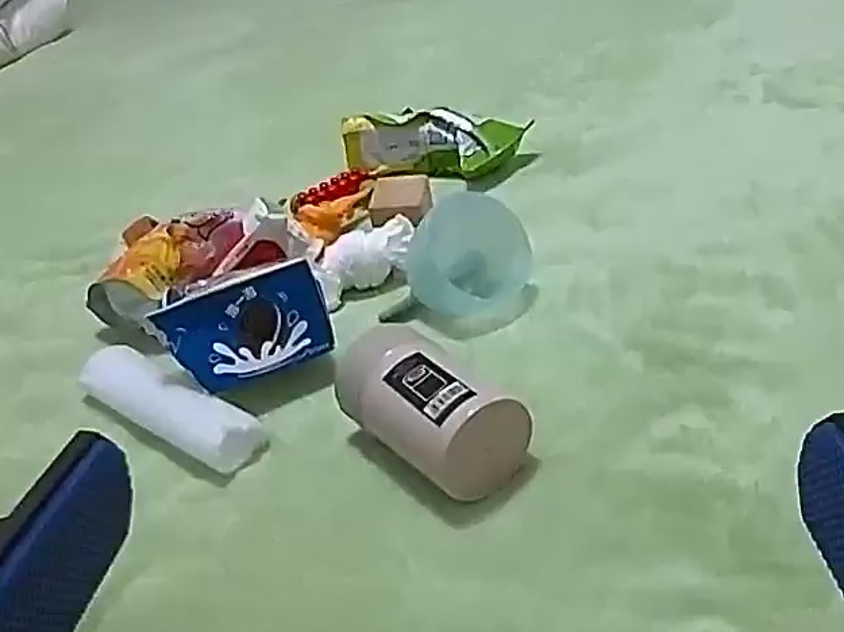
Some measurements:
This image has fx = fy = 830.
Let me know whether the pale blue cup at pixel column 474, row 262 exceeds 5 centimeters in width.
Yes.

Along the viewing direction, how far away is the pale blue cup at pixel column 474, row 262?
43.4 centimeters.

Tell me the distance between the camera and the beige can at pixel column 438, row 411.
30.5 centimeters.

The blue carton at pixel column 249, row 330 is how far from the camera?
38.4 centimeters.

